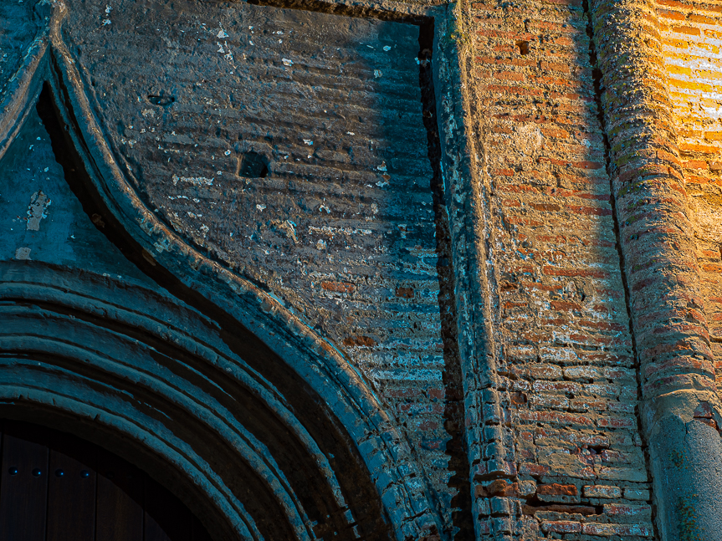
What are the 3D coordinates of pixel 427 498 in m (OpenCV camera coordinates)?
(0.23, 0.80, 3.02)

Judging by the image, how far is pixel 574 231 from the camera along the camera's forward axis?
11.7 feet

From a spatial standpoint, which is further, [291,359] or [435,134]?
[435,134]

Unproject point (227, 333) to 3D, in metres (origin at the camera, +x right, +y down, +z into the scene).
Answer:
(-0.50, 0.24, 3.21)

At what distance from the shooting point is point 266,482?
315 cm

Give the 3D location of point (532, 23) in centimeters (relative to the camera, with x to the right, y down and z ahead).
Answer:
(78, -113, 394)

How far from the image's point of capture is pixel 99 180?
127 inches

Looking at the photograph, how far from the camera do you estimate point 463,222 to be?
345cm

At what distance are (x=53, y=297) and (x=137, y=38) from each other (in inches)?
45.9

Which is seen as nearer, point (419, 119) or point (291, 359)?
point (291, 359)

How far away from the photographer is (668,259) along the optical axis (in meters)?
3.41

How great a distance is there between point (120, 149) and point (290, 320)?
3.14 feet

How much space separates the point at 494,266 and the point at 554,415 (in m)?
0.61

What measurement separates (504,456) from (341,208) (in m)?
1.15

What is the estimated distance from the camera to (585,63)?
3908 millimetres

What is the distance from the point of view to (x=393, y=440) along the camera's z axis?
3.08 metres

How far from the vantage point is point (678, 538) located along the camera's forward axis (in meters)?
3.02

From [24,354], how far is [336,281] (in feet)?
3.94

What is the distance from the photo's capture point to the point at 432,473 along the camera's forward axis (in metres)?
3.09

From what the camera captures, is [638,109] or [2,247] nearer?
[2,247]

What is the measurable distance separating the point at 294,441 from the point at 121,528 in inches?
30.3
